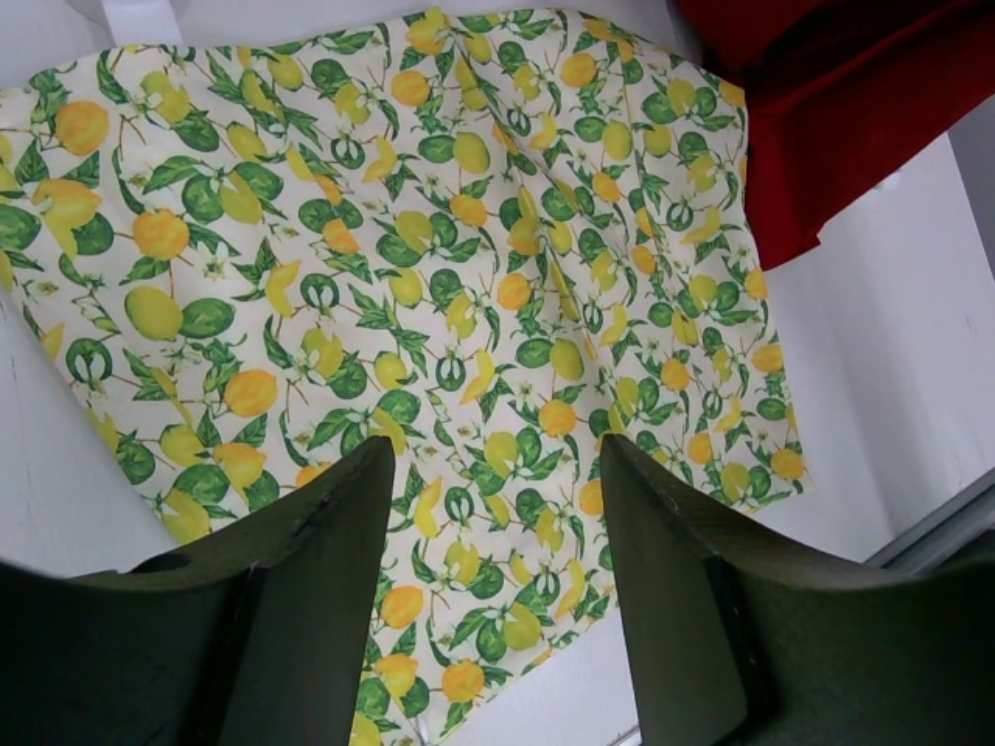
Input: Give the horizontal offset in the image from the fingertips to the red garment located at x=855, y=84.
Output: Right 22 cm.
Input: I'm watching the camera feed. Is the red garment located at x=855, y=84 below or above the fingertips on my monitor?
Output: Above.
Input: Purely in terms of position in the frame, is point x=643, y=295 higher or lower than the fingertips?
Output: Higher.
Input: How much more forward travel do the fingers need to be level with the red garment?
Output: 29 cm.
